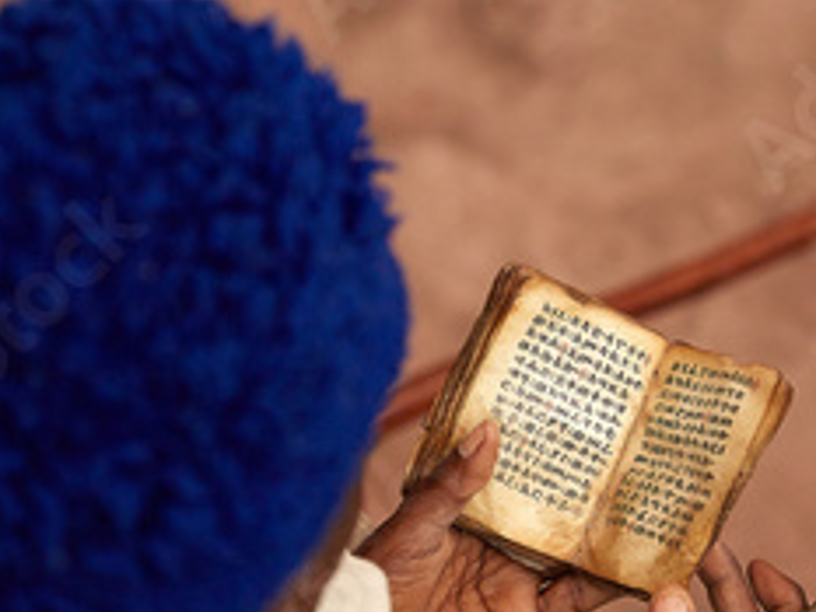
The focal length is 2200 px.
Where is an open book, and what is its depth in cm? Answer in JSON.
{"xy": [600, 435], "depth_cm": 115.4}
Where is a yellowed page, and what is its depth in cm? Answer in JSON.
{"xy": [555, 414], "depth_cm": 114.8}
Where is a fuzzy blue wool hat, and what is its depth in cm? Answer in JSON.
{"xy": [50, 333], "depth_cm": 72.1}
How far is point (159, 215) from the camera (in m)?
0.732
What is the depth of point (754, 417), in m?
1.117
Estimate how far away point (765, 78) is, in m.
1.880
